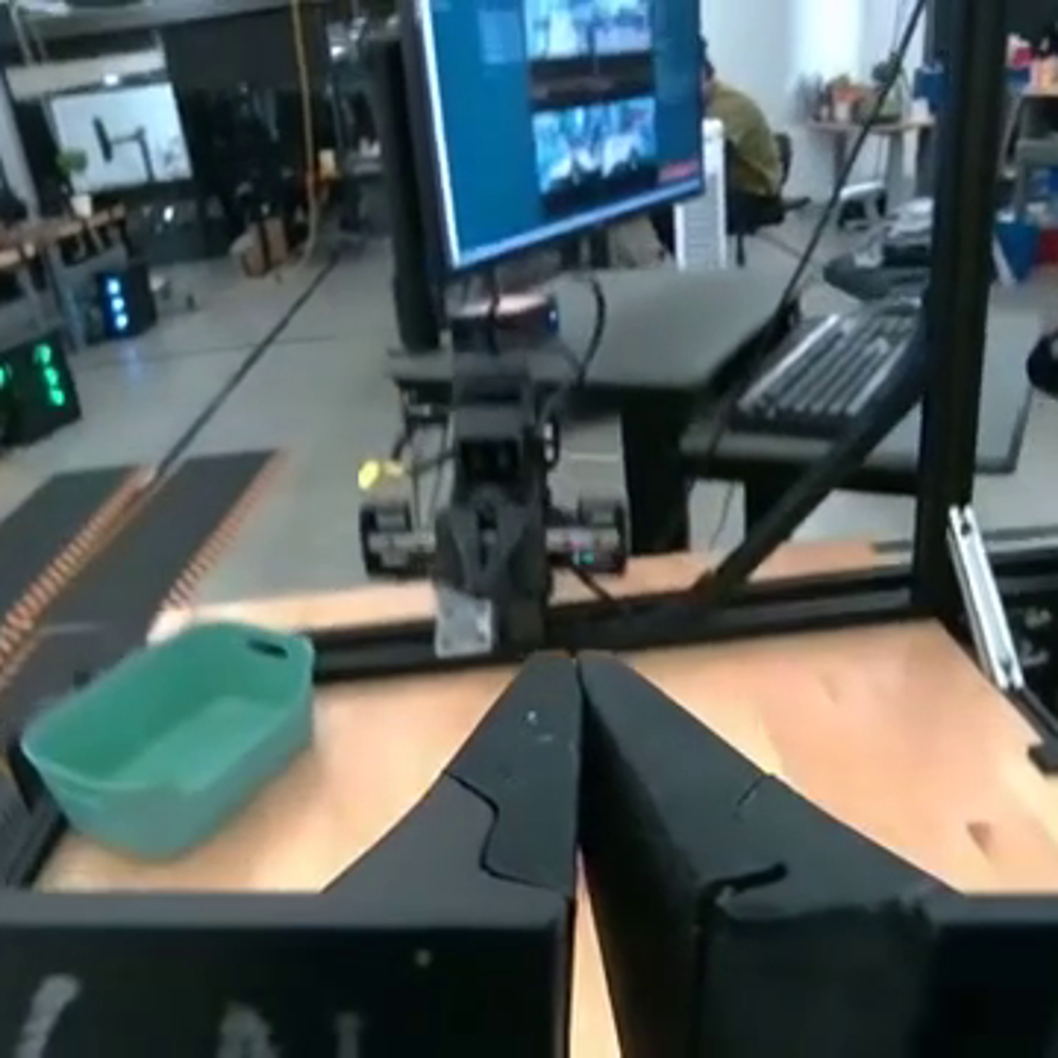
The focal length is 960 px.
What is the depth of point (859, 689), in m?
0.754
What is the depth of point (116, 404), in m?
5.054
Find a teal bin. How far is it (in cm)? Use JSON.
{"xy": [166, 745], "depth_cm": 78.8}
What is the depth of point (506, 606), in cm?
85.9
